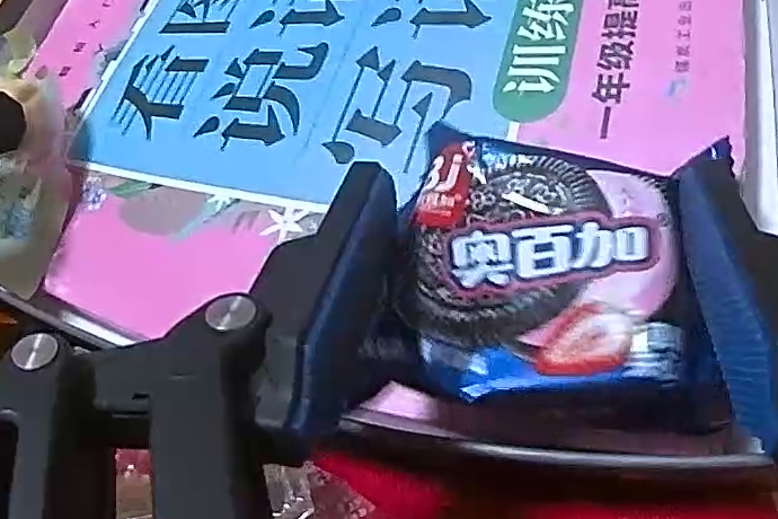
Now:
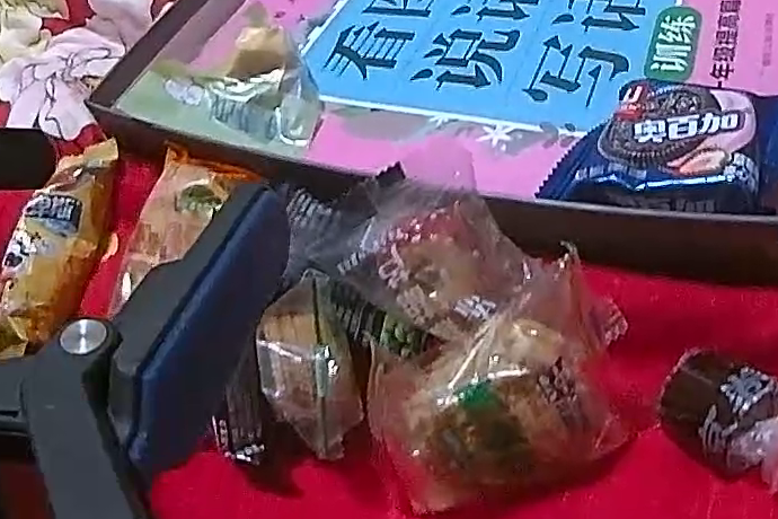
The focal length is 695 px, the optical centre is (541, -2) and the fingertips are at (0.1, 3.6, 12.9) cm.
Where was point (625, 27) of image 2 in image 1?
[471, 21]
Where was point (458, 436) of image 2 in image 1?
out of view
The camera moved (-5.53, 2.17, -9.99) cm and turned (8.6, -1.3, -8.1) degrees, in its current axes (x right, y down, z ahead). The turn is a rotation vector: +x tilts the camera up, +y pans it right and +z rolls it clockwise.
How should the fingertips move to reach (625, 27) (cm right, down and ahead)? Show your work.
Same point in image 1: (471, 21)
Lens distortion: small
With the camera's turn undone = (471, 21) rotated by (-8.6, 1.3, 8.1) degrees = (476, 117)
Disparity in x = 476 - 625 = -149 px
Pixels from centre = 476 - 541 = -65 px
Depth = (focal length · move right - pixels from centre · move ahead) / disparity = (695 · (-5.53) - (-65) · (-9.99)) / (-149) = (-3843.35 - 649.35) / (-149) = -4492.7 / (-149) = 30.2 cm
Right of the camera = (x - centre x) · depth / focal length = (625 - 541) · 30.2 / 695 = 3.7 cm
Down from the camera = (y - centre y) · depth / focal length = (27 - (-2)) · 30.2 / 695 = 1.3 cm
From the fingertips = (right, down, depth) - fingertips = (3.7, 1.3, 30.2) - (0.1, 3.6, 12.9) = (3.6, -2.3, 17.3) cm
Between the fingers? no
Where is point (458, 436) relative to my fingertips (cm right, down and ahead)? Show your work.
Same point in image 1: out of view, so can't triangulate
Depth by eye ≈ 13.8 cm
Right of the camera ≈ -1.9 cm
Down from the camera ≈ 10.2 cm
From the fingertips = (right, down, depth) - fingertips = (-1.9, 10.2, 13.8) - (0.1, 3.6, 12.9) = (-2.0, 6.6, 0.9) cm
Between the fingers? no
